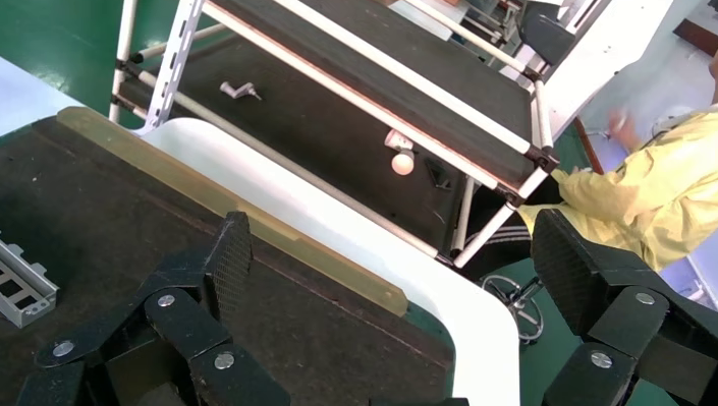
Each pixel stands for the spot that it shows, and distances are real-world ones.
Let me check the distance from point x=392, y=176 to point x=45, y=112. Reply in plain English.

Around 43.1 in, point to point.

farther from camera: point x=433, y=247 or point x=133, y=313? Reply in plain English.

Point x=433, y=247 is more distant.

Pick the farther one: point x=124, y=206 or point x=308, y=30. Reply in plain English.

Farther: point x=308, y=30

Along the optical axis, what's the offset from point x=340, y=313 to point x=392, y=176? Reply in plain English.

Roughly 41.3 in farther from the camera.

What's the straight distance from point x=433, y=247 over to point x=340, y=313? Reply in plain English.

Roughly 34.4 in in a straight line.

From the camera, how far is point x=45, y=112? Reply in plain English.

Somewhere near 21.1 in.

